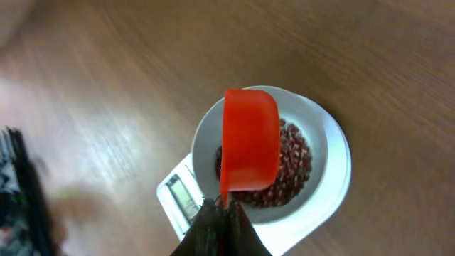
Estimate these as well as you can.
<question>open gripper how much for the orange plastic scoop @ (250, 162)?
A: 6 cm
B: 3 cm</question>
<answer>B: 3 cm</answer>
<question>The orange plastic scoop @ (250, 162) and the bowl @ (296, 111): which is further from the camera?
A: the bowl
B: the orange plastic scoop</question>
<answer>A: the bowl</answer>
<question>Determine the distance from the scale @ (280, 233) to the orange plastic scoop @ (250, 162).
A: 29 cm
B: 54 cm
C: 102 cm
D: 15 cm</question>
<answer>D: 15 cm</answer>
